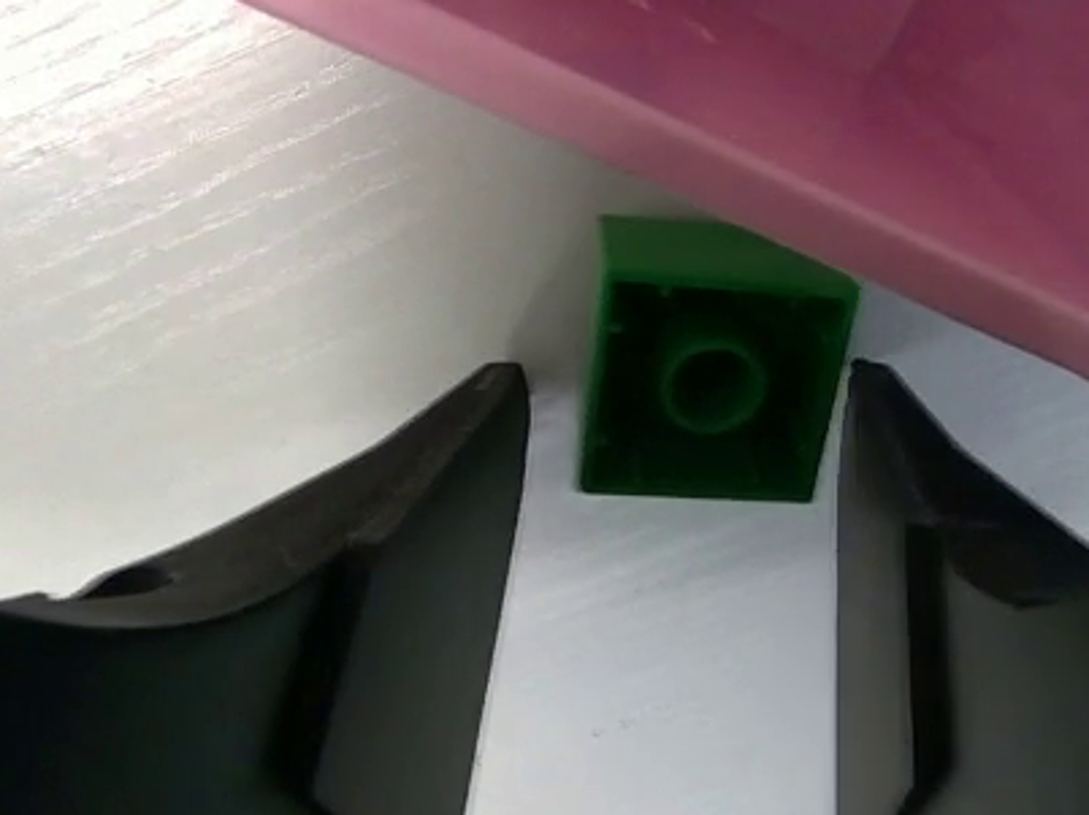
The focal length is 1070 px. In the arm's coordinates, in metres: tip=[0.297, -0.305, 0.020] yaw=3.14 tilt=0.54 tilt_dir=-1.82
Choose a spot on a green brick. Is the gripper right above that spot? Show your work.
Green brick: at (721, 323)
Going straight down, the gripper lands at: (644, 396)
Gap right in the image ≈ 0.008 m
Gap up in the image ≈ 0.018 m
Image right, in the arm's axes = (cos(yaw), sin(yaw)) = (cos(3.14), sin(3.14)) = (-1.000, 0.002)
Image up, in the arm's axes = (-sin(yaw), cos(yaw)) = (-0.002, -1.000)
Move = gap right · image right + gap up · image up = 0.008 · (-1.000, 0.002) + 0.018 · (-0.002, -1.000) = (-0.008, -0.018) m
Target = tip + move = (0.297, -0.305) + (-0.008, -0.018) = (0.289, -0.323) m
Length of the move = √((-0.008)² + (-0.018)²) = 0.01970 m
Lined up (within 0.02 m)? 0.01970 < 0.02, so yes
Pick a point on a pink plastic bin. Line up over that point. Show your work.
Pink plastic bin: at (992, 63)
Going straight down, the gripper lands at: (644, 396)
Gap right in the image ≈ 0.035 m
Gap up in the image ≈ 0.049 m
Image right, in the arm's axes = (cos(yaw), sin(yaw)) = (cos(3.14), sin(3.14)) = (-1.000, 0.002)
Image up, in the arm's axes = (-sin(yaw), cos(yaw)) = (-0.002, -1.000)
Move = gap right · image right + gap up · image up = 0.035 · (-1.000, 0.002) + 0.049 · (-0.002, -1.000) = (-0.035, -0.049) m
Target = tip + move = (0.297, -0.305) + (-0.035, -0.049) = (0.262, -0.354) m
Length of the move = √((-0.035)² + (-0.049)²) = 0.060 m
Lined up already (within 0.02 m)? 0.060 ≥ 0.02, so no
